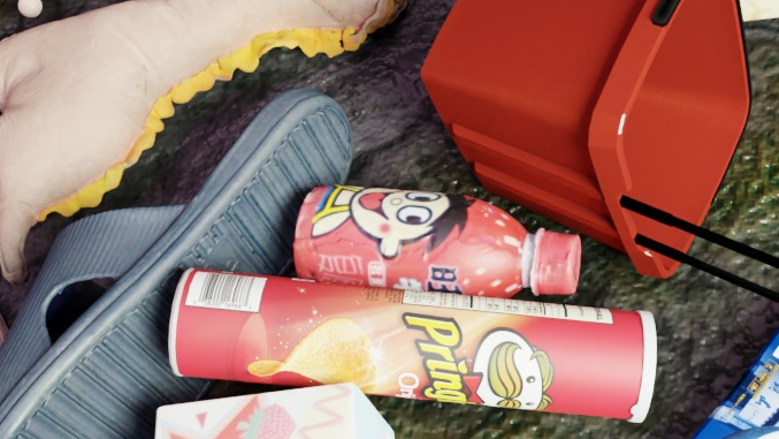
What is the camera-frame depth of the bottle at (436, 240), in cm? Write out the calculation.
Edge pixels: (295, 229), (581, 255)
Actual span across the view: about 14.4 cm
Span in pixels = sqrt((581 - 295)^2 + (255 - 229)^2) = 287 px
Focal length: about 1060 px
Distance = focal length * actual span / span in pixels = 1060 * 14.4 / 287 = 53.2 cm
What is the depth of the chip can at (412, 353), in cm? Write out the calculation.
Edge pixels: (170, 319), (655, 369)
Actual span across the view: about 22.5 cm
Span in pixels = sqrt((655 - 170)^2 + (369 - 319)^2) = 488 px
Distance = focal length * actual span / span in pixels = 1060 * 22.5 / 488 = 48.9 cm
